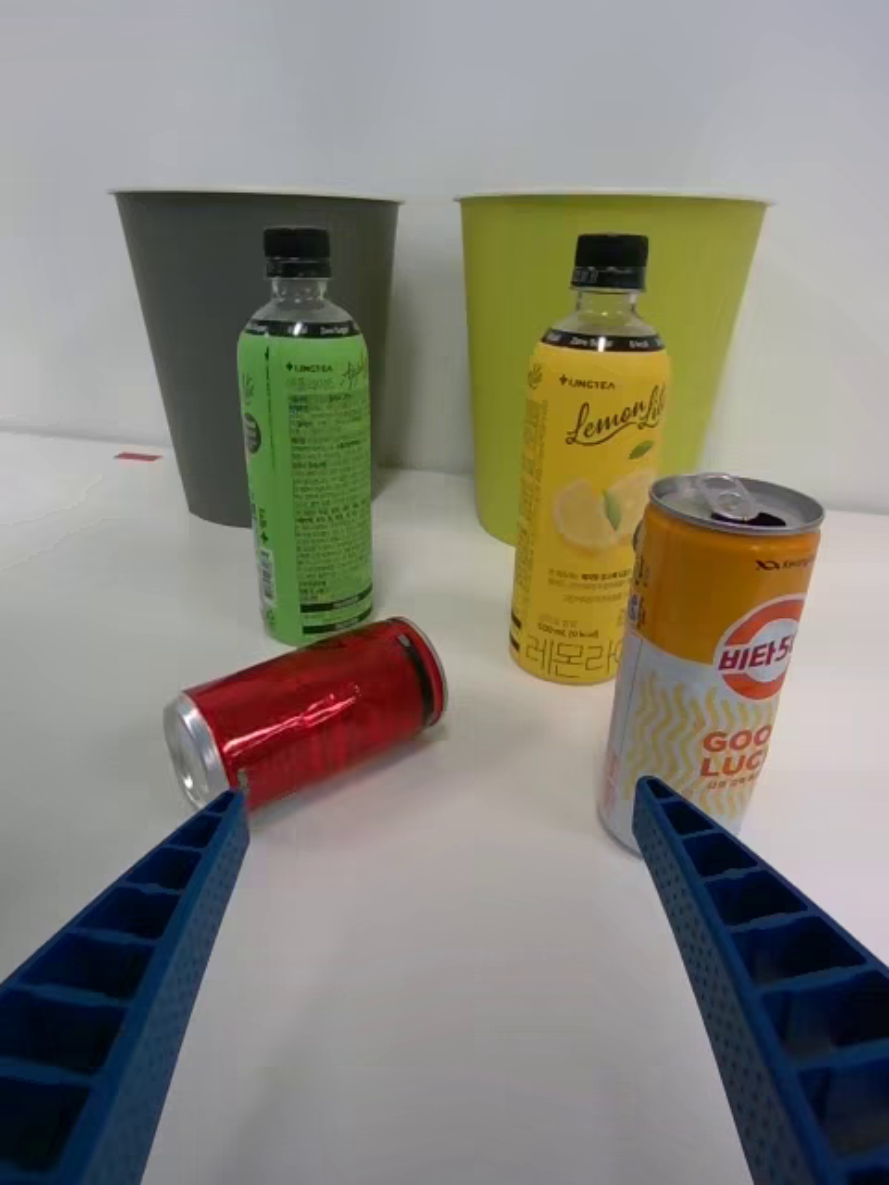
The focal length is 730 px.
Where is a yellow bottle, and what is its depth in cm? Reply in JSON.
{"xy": [597, 397], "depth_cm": 30.2}
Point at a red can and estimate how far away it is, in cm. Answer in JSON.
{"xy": [282, 726], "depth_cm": 26.4}
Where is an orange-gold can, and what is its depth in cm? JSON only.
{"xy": [717, 595], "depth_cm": 21.2}
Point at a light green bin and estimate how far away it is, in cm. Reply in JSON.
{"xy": [517, 265], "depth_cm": 43.4}
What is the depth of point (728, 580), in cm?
20.9
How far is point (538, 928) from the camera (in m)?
0.240
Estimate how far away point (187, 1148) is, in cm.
18.0
